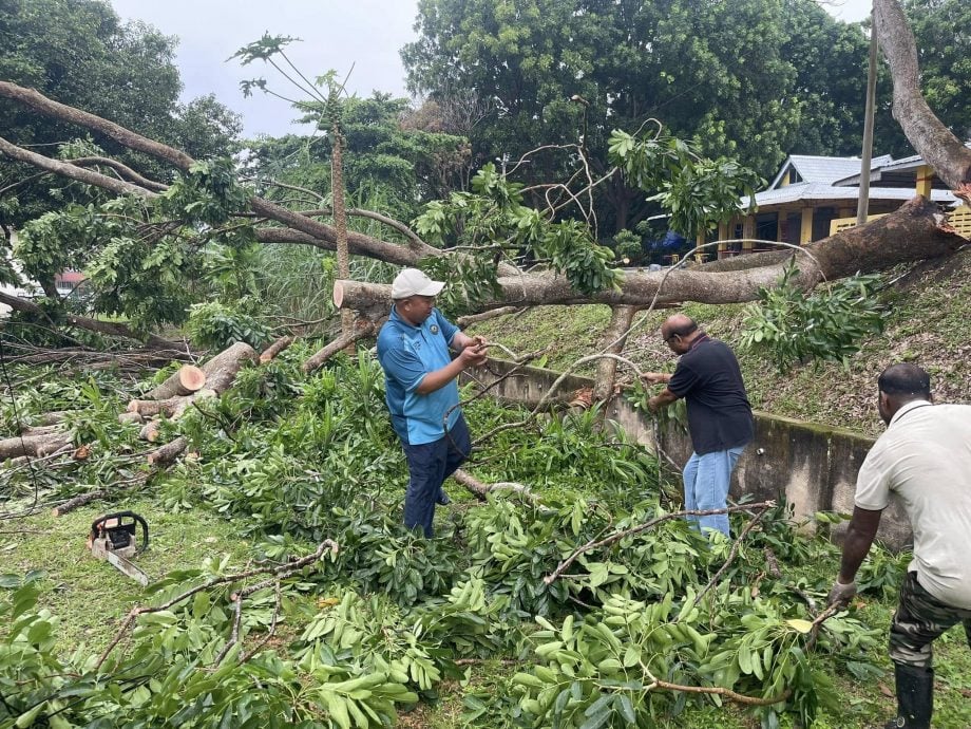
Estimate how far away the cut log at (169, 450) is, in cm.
550.8
